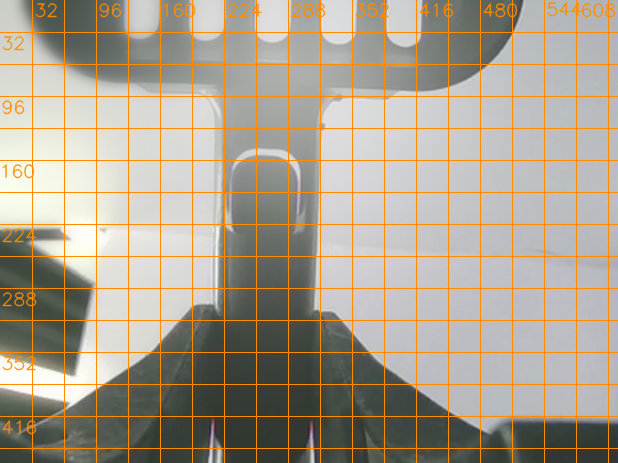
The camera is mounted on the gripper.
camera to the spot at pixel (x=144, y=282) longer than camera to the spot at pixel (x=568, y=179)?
Yep
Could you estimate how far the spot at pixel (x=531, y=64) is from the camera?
0.554 m
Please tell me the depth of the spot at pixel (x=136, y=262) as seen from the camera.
1.134 m
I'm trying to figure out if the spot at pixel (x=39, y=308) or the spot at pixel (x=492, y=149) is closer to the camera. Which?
The spot at pixel (x=492, y=149)
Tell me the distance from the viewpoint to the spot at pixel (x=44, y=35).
0.119 m
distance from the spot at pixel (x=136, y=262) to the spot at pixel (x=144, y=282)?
0.044 m
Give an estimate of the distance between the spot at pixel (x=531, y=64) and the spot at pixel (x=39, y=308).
2.976 m
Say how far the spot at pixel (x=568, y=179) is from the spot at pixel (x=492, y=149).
0.122 m
